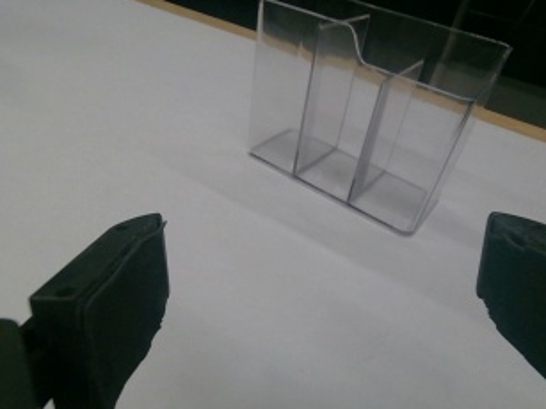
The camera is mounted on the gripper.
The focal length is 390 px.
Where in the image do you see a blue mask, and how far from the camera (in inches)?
No blue mask visible.
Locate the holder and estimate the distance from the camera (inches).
(374, 120), 8 inches
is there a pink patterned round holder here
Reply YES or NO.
NO.
